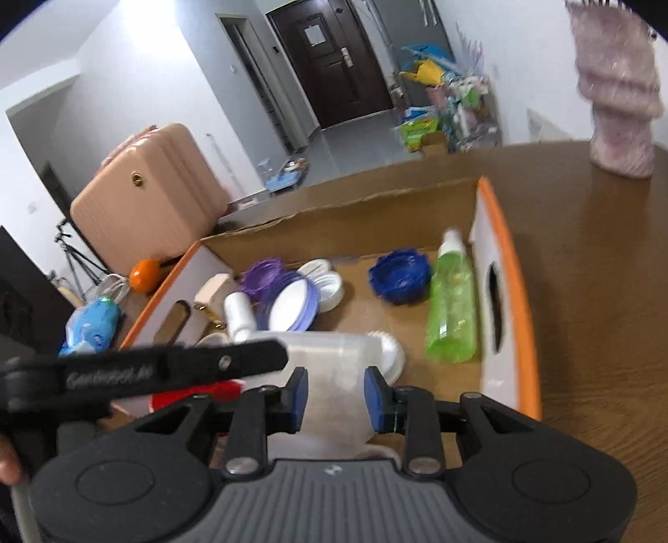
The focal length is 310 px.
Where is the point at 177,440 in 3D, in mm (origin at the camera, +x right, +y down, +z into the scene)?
(-37, 32, 60)

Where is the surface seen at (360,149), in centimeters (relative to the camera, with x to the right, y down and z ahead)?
(25.2, -156.3, 293.4)

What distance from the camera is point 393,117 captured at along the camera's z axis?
3464 mm

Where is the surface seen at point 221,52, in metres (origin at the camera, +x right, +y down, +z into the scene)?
(-1.114, -2.414, 2.139)

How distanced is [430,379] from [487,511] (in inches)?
6.54

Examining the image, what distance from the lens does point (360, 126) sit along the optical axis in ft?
11.850

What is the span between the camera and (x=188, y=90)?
2.009 meters

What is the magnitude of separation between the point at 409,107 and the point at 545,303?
283.5cm

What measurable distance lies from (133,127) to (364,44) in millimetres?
3138

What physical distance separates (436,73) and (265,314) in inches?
95.30

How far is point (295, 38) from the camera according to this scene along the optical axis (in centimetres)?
317.8

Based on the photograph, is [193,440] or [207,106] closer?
[193,440]

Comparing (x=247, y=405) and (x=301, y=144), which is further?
(x=301, y=144)

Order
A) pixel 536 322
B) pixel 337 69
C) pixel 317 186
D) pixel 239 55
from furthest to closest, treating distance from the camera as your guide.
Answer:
pixel 337 69 → pixel 239 55 → pixel 317 186 → pixel 536 322

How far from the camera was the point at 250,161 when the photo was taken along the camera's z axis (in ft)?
8.397

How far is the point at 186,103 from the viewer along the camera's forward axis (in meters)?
2.098

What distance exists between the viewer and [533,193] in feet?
0.980

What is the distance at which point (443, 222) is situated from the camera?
0.262 m

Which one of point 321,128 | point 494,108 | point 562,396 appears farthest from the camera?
point 321,128

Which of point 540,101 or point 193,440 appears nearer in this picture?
point 193,440

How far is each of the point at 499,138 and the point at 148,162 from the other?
1.911 metres

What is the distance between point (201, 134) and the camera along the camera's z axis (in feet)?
7.645

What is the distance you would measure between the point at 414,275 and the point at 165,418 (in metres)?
0.214
